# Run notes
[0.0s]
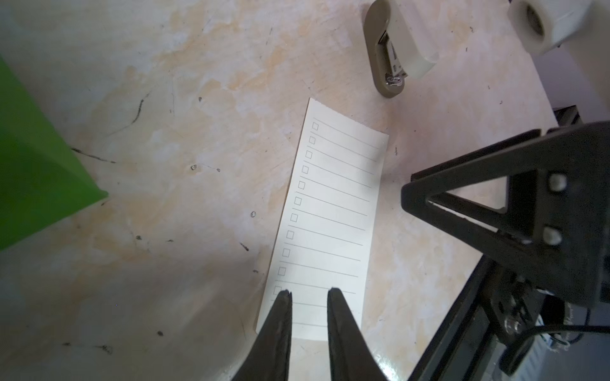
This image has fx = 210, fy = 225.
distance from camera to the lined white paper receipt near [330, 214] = 0.143m.
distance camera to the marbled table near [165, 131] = 0.108m.
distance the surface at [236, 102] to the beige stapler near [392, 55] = 0.126m.
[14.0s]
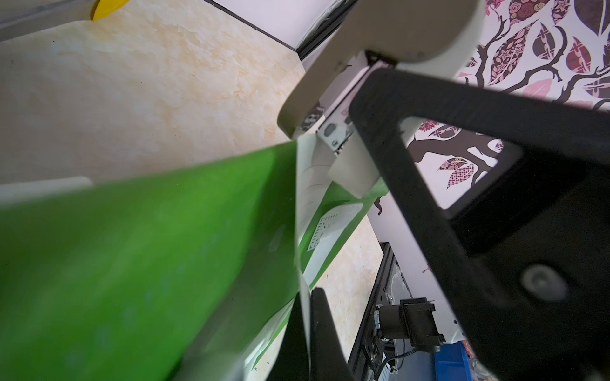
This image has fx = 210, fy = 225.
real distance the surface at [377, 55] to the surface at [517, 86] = 0.747m.
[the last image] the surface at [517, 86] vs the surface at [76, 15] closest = The surface at [76, 15].
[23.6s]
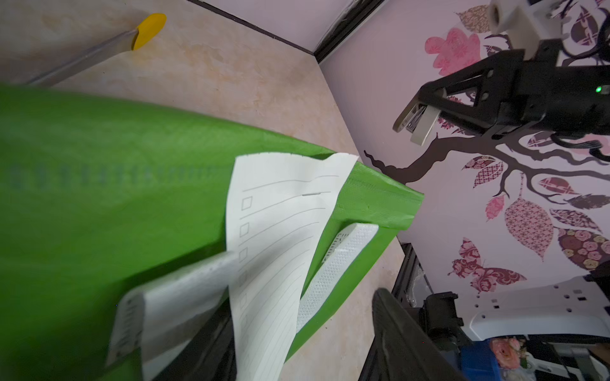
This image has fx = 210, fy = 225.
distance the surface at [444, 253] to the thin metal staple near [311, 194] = 0.796m.
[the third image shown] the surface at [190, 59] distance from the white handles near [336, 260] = 0.367m.
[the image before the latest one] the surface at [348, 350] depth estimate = 0.404m.
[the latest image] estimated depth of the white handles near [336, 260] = 0.167m.
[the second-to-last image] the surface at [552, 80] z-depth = 0.519m.
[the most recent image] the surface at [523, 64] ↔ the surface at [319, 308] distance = 0.277m.
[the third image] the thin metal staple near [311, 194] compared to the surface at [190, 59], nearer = The thin metal staple near [311, 194].
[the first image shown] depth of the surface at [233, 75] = 0.127m.
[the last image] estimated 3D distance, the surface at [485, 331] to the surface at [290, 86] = 0.623m.
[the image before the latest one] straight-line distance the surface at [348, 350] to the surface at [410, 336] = 0.144m.
